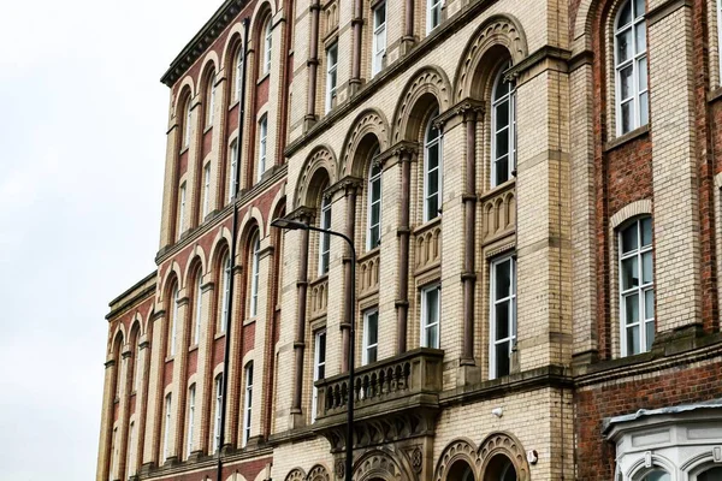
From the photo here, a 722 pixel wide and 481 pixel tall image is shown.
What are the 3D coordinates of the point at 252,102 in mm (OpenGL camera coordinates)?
(-3528, 4464, -41438)

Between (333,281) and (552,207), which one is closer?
(552,207)

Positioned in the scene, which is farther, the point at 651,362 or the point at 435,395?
the point at 435,395

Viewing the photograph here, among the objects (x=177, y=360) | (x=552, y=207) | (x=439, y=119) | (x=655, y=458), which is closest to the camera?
(x=655, y=458)

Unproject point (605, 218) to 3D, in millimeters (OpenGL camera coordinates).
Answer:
(4200, 382, -21938)

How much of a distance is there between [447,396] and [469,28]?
7559mm

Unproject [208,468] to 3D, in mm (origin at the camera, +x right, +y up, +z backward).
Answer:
(-4653, -6970, -39094)

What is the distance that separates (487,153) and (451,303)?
3111 millimetres

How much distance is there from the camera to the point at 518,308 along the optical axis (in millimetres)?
23141

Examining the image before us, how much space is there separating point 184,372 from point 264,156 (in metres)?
8.11

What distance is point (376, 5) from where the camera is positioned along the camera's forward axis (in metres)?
31.9

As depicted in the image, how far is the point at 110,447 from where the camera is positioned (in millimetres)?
52281

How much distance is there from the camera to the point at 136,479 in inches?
1813

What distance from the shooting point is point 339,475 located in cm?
2844

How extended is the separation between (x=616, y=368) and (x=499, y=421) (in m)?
3.03

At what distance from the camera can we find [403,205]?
2795cm

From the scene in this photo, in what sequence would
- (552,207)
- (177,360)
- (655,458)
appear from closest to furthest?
(655,458) < (552,207) < (177,360)

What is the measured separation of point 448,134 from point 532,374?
21.1 feet

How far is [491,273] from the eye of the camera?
24.9 m

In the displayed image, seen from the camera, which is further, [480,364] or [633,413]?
[480,364]

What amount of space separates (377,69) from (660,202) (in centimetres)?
1222

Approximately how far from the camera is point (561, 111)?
23266 millimetres

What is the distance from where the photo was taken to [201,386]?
40469 mm
